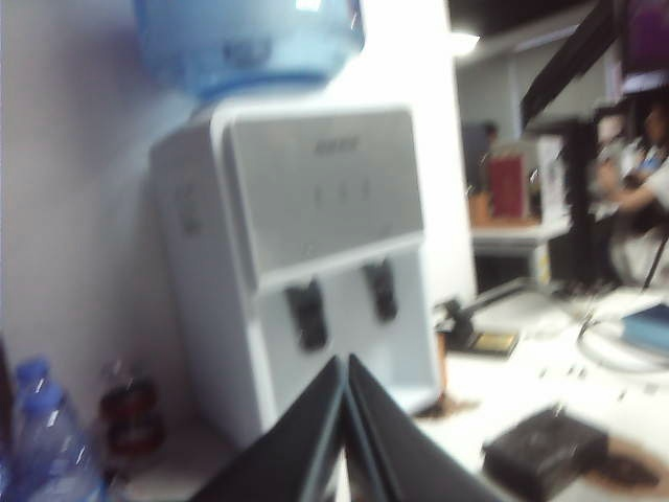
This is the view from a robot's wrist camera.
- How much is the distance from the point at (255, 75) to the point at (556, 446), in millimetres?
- 502mm.
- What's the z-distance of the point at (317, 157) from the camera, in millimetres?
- 492mm.
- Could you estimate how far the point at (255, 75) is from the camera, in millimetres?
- 543mm.
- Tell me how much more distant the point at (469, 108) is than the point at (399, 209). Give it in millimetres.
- 2620mm.
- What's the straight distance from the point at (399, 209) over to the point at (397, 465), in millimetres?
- 505mm.
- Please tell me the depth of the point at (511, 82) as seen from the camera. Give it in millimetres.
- 2972mm.
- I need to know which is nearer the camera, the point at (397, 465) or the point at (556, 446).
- The point at (397, 465).
